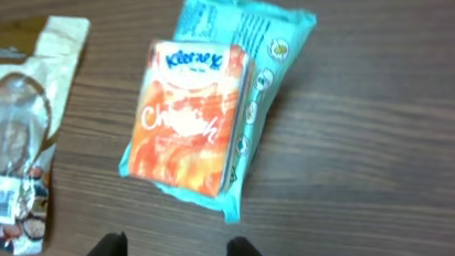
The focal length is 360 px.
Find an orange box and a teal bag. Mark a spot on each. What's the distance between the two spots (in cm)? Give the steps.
Orange box: pixel (196, 81), depth ≈ 18.1 cm
Teal bag: pixel (222, 18), depth ≈ 20.6 cm
Gap in the image plane ≈ 4.2 cm
Depth gap = 20.6 − 18.1 = 2.5 cm
Total distance = √(gap in the image plane² + depth gap²) = √(4.2² + 2.5²) = 4.9 cm
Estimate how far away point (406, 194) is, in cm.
26.6
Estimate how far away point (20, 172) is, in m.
0.319
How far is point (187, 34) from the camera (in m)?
0.212
